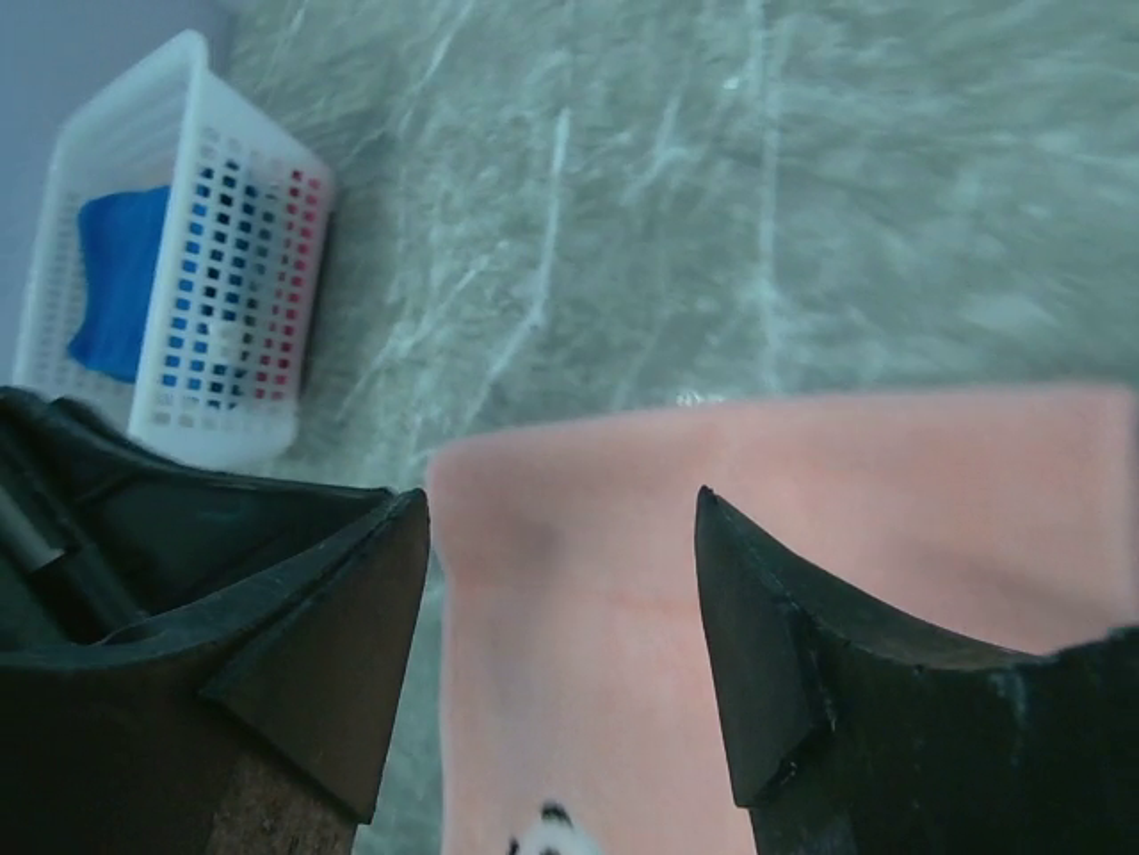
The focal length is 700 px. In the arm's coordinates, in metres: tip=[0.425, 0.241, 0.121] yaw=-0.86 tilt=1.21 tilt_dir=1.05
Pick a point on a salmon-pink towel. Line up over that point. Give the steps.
Salmon-pink towel: at (974, 506)
Spot straight below the gripper: (787, 530)
Error right in the image ~ 0.054 m
Error up in the image ~ 0.005 m
Image right, in the arm's axes = (cos(yaw), sin(yaw)) = (cos(-0.86), sin(-0.86)) = (0.652, -0.758)
Image up, in the arm's axes = (-sin(yaw), cos(yaw)) = (0.758, 0.652)
Move = error right * image right + error up * image up = 0.054 * (0.652, -0.758) + 0.005 * (0.758, 0.652) = (0.039, -0.038) m
Goal = tip + move = (0.425, 0.241) + (0.039, -0.038) = (0.464, 0.203) m
Distance to move = sqrt(0.039**2 + (-0.038)**2) = 0.054 m
Lined up before moving (within 0.02 m)? 0.054 >= 0.02, so no
